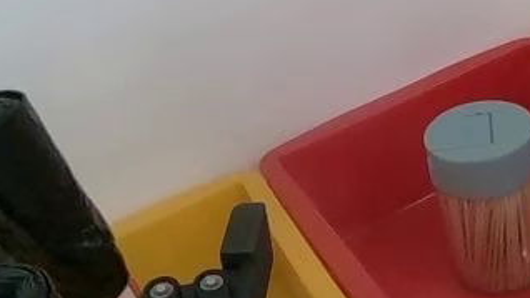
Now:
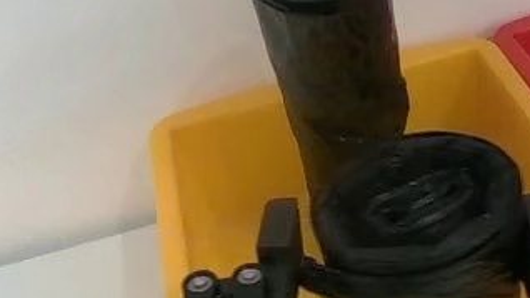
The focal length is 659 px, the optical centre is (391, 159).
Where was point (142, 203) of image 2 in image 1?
out of view
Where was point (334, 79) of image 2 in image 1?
out of view
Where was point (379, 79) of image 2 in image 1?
[37, 227]
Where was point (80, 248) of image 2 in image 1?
out of view
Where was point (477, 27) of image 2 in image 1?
[244, 160]
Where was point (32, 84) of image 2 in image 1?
out of view
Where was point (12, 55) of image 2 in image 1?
out of view
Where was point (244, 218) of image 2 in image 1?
out of view
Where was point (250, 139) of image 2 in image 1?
out of view
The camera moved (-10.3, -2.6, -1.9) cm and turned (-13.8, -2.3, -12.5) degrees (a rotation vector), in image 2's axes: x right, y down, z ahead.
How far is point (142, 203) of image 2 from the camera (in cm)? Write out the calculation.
Same point in image 1: out of view, so can't triangulate
Estimated depth ≈ 38.0 cm
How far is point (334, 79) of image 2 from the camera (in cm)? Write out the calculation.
Same point in image 1: out of view, so can't triangulate
Estimated depth ≈ 22.9 cm
